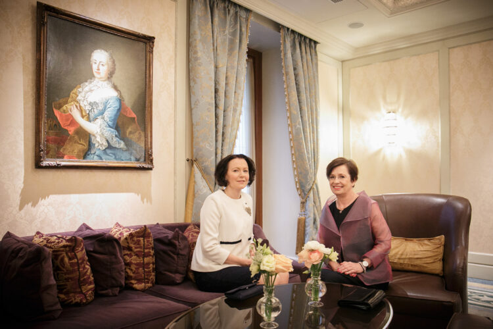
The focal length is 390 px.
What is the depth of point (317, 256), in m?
1.863
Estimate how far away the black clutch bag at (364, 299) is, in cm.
196.4
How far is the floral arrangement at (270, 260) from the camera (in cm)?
166.2
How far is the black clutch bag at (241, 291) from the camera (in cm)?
200.3
